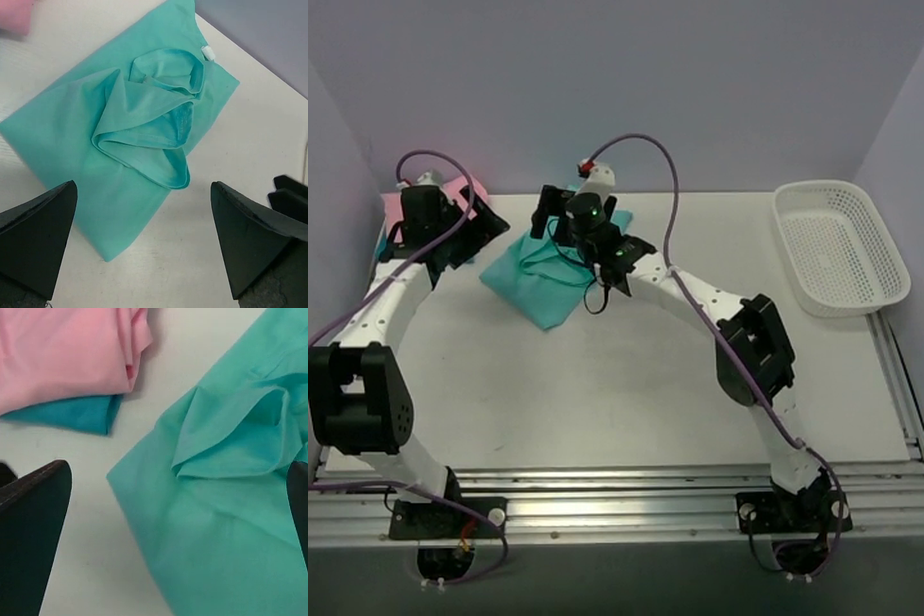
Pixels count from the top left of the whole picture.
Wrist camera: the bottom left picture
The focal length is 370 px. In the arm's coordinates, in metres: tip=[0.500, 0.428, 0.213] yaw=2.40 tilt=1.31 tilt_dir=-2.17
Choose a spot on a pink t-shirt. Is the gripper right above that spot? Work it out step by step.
Pink t-shirt: at (62, 343)
Spot straight below the gripper: (285, 520)
Offset right in the picture ≈ -0.223 m
Offset up in the picture ≈ 0.209 m
Picture right, in the arm's axes = (cos(yaw), sin(yaw)) = (cos(2.40), sin(2.40)) = (-0.737, 0.675)
Picture up, in the arm's axes = (-sin(yaw), cos(yaw)) = (-0.675, -0.737)
Move = offset right × picture right + offset up × picture up = -0.223 × (-0.737, 0.675) + 0.209 × (-0.675, -0.737) = (0.023, -0.305) m
Goal = tip + move = (0.500, 0.428) + (0.023, -0.305) = (0.523, 0.123) m
Length of the move = √(0.023² + (-0.305)²) = 0.306 m
Lined up (within 0.02 m)? 0.306 ≥ 0.02, so no
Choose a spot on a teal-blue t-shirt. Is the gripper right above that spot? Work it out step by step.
Teal-blue t-shirt: at (72, 416)
Spot straight below the gripper: (285, 520)
Offset right in the picture ≈ -0.233 m
Offset up in the picture ≈ 0.133 m
Picture right, in the arm's axes = (cos(yaw), sin(yaw)) = (cos(2.40), sin(2.40)) = (-0.737, 0.675)
Picture up, in the arm's axes = (-sin(yaw), cos(yaw)) = (-0.675, -0.737)
Move = offset right × picture right + offset up × picture up = -0.233 × (-0.737, 0.675) + 0.133 × (-0.675, -0.737) = (0.082, -0.255) m
Goal = tip + move = (0.500, 0.428) + (0.082, -0.255) = (0.582, 0.173) m
Length of the move = √(0.082² + (-0.255)²) = 0.268 m
Lined up (within 0.02 m)? 0.268 ≥ 0.02, so no
